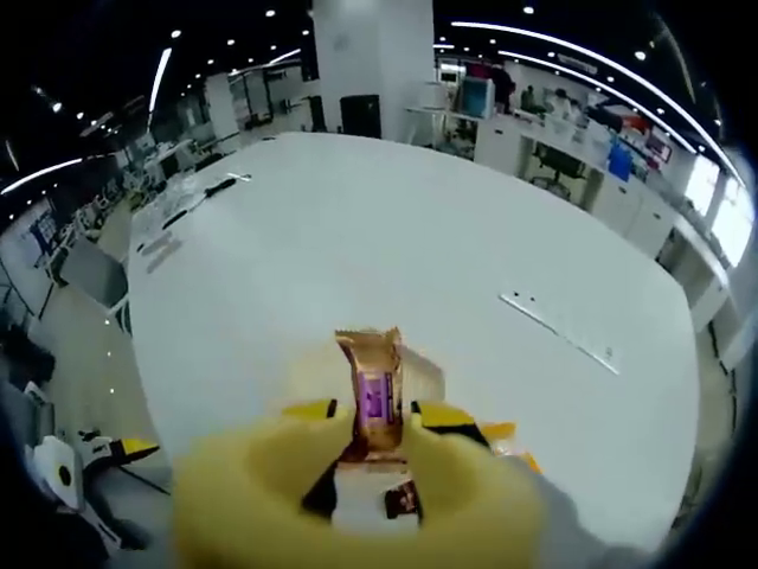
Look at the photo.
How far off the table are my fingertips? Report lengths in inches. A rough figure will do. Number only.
7
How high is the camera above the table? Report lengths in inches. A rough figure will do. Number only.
12
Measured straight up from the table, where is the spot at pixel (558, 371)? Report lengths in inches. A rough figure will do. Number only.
0
